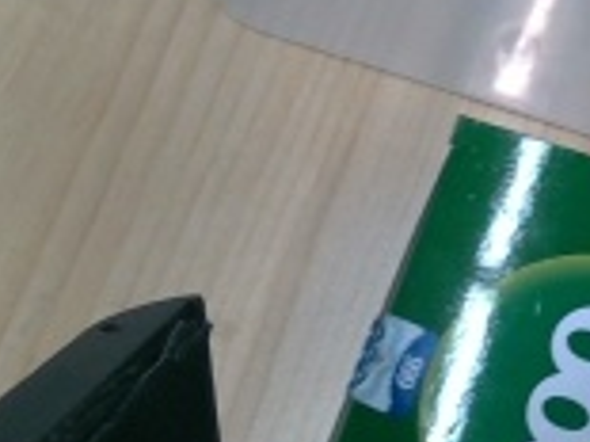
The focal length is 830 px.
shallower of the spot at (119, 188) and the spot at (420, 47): the spot at (420, 47)
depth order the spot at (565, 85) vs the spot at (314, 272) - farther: the spot at (314, 272)
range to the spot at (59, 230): 255 mm
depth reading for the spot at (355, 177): 232 mm
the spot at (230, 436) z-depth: 223 mm
